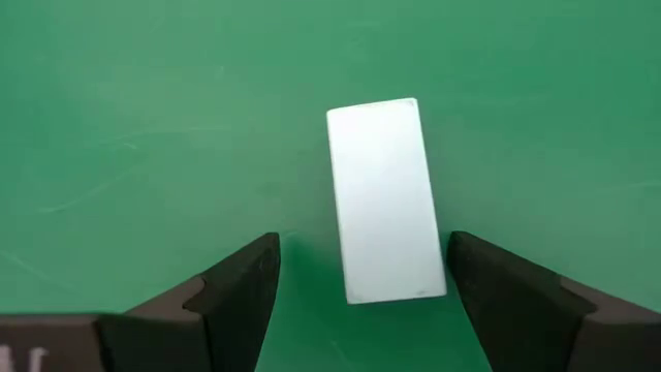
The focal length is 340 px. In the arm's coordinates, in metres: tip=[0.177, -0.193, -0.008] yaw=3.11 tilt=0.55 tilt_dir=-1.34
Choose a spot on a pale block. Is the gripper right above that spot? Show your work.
Pale block: pixel (384, 199)
Going straight down, the gripper lands at: (364, 244)
Error right in the image: about 0.007 m
Error up in the image: about 0.012 m
Image right, in the arm's axes = (cos(yaw), sin(yaw)) = (cos(3.11), sin(3.11)) = (-1.000, 0.032)
Image up, in the arm's axes = (-sin(yaw), cos(yaw)) = (-0.032, -1.000)
Move = error right * image right + error up * image up = 0.007 * (-1.000, 0.032) + 0.012 * (-0.032, -1.000) = (-0.007, -0.012) m
Target = tip + move = (0.177, -0.193) + (-0.007, -0.012) = (0.170, -0.205) m
Length of the move = sqrt((-0.007)^2 + (-0.012)^2) = 0.014 m
Lined up (within 0.02 m)? 0.014 < 0.02, so yes
